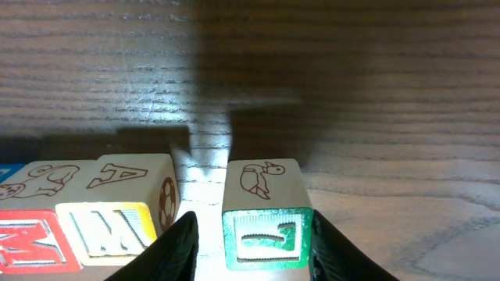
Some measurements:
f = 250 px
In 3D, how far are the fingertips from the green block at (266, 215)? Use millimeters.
19 millimeters
